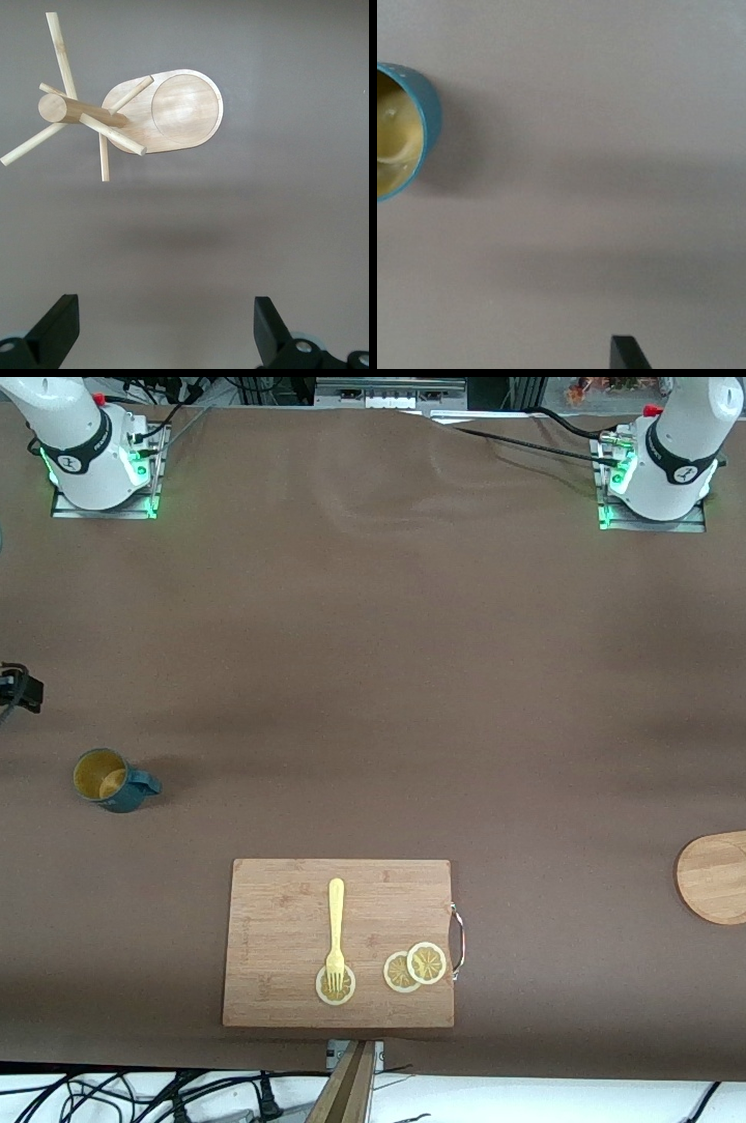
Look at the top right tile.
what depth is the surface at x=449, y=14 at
~32.5 cm
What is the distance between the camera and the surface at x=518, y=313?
~39.1 cm
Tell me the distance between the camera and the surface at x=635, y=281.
~39.5 cm
